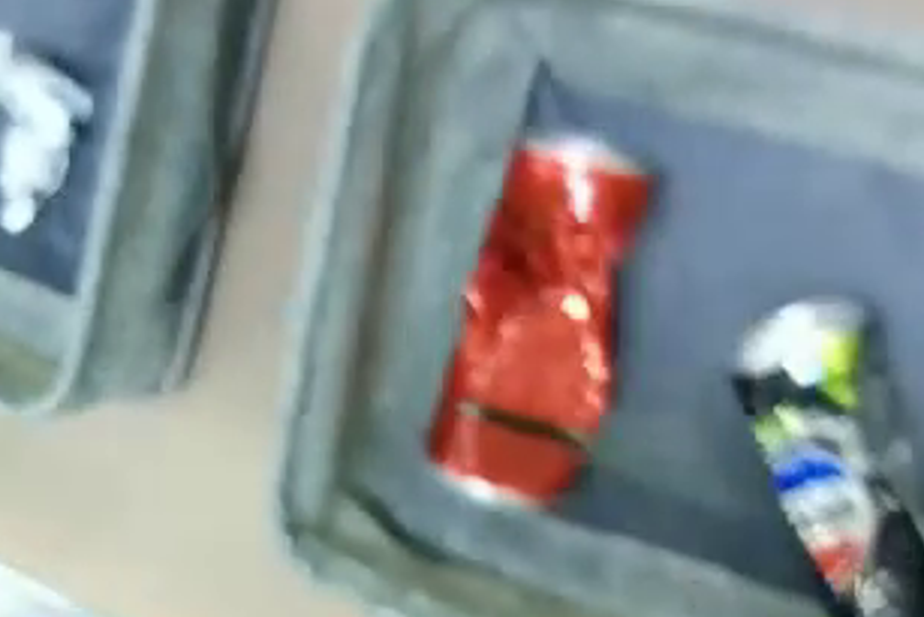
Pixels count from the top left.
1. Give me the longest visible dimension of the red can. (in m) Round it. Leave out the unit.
0.12
